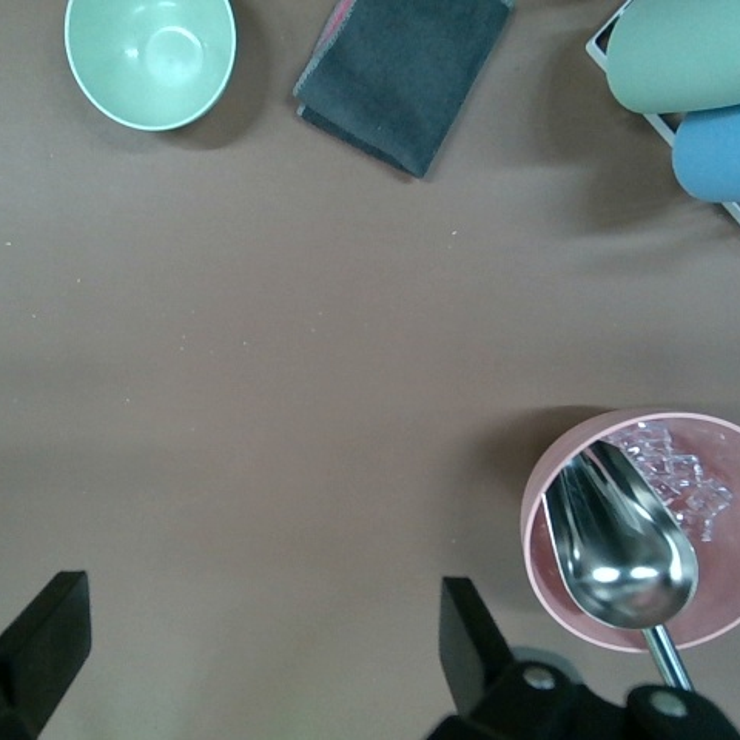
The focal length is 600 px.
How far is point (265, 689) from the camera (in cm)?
59.7
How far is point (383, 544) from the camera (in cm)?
55.2
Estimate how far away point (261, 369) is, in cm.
51.6
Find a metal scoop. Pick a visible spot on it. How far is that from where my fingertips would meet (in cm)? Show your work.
Where the fingertips would meet: pixel (269, 589), depth ≈ 16.4 cm
Metal scoop: pixel (617, 549), depth ≈ 45.8 cm
Ahead = object depth - fingertip depth = 45.8 - 16.4 = 29.4 cm
Right of the fingertips ≈ 24.9 cm
Down from the fingertips ≈ 7.7 cm
Distance = sqrt(ahead^2 + right^2 + down^2) = sqrt(29.4^2 + 24.9^2 + 7.7^2) = 39.3 cm
